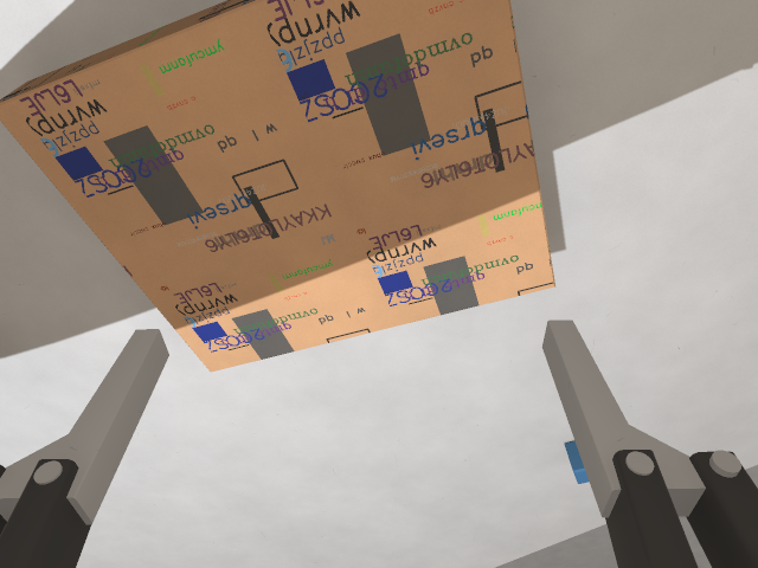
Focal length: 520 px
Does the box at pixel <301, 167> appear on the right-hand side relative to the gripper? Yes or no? No
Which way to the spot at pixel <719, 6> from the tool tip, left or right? right
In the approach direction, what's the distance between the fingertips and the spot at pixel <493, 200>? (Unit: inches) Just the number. 3.9
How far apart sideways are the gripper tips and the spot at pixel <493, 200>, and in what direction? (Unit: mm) 54 to the right
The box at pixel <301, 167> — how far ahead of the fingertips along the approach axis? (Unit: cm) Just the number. 9.7
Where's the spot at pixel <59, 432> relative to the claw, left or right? left
